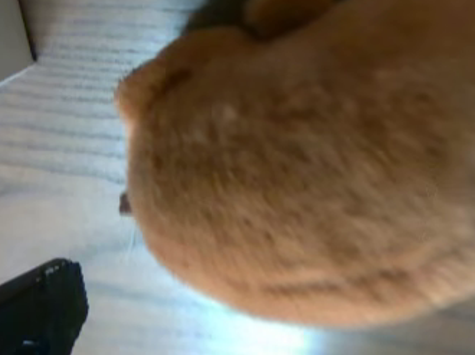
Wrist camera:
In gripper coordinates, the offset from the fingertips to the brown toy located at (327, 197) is 0.6 centimetres to the right, 2.1 centimetres up and 0.6 centimetres forward.
